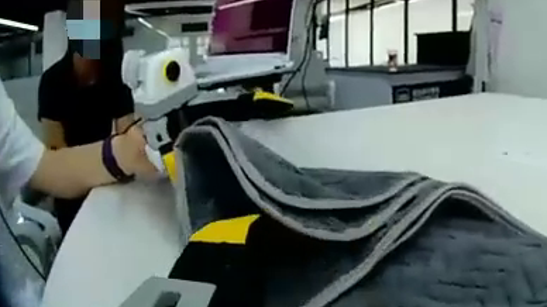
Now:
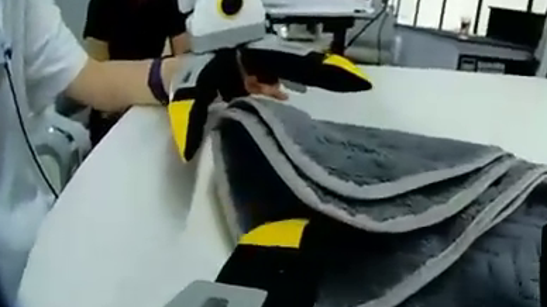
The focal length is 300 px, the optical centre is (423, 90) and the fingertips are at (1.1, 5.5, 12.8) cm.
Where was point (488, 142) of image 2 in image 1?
[405, 169]
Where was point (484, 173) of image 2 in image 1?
[395, 199]
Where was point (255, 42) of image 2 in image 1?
[194, 99]
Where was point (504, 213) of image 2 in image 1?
[409, 231]
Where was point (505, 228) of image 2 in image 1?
[417, 242]
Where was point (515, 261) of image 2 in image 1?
[425, 269]
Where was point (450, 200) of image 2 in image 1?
[363, 225]
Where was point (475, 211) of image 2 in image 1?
[382, 233]
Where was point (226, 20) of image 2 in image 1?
[170, 86]
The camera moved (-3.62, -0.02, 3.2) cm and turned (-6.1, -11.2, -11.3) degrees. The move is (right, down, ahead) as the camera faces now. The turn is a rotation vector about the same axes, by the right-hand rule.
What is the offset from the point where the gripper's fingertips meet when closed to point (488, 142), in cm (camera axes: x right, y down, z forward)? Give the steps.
Same point in image 1: (405, 169)
Lens distortion: too large to triangulate
Depth ≈ 36.7 cm
Right of the camera ≈ 8.2 cm
Down from the camera ≈ 6.6 cm
Offset = (right, down, depth) - fingertips = (8.2, 6.6, 36.7) - (1.1, 5.5, 12.8) = (7.1, 1.1, 23.9) cm
Would the fingertips close on that exact spot? no
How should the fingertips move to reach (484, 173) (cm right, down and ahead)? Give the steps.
Same point in image 1: (395, 199)
Lens distortion: too large to triangulate
Depth ≈ 16.9 cm
Right of the camera ≈ 3.6 cm
Down from the camera ≈ 4.9 cm
Offset = (right, down, depth) - fingertips = (3.6, 4.9, 16.9) - (1.1, 5.5, 12.8) = (2.5, -0.6, 4.1) cm
Would the fingertips close on that exact spot? no
